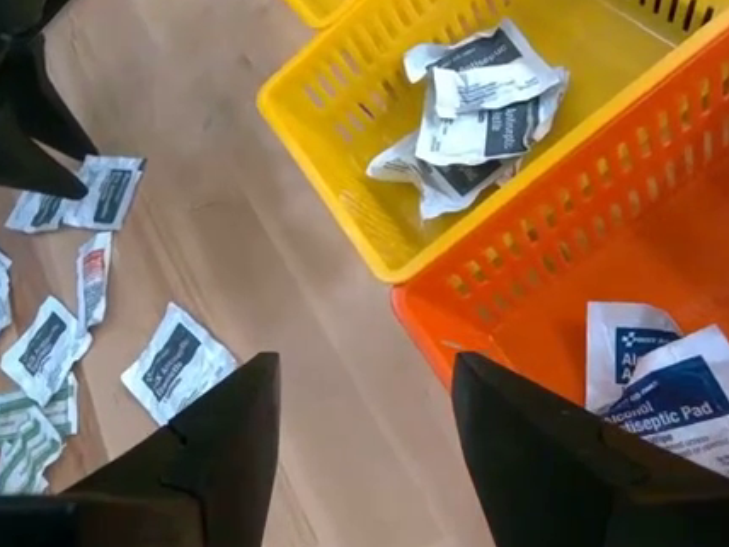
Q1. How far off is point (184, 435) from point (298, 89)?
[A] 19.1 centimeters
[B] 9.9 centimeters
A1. [A]

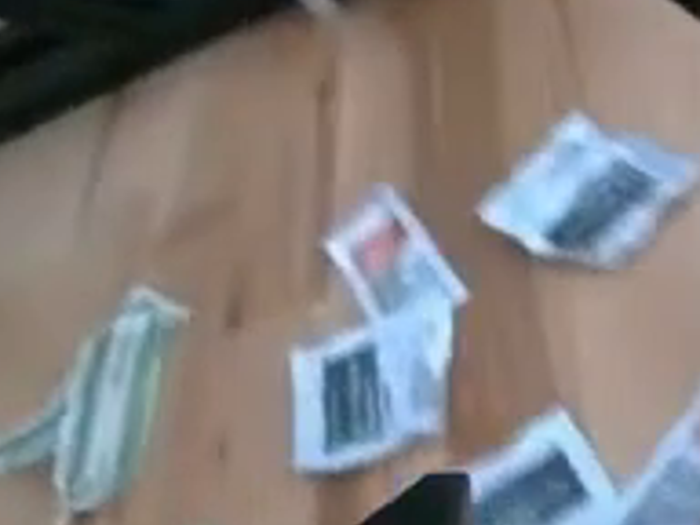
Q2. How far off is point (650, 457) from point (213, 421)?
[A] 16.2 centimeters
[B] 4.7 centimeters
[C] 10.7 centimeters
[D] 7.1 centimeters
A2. [A]

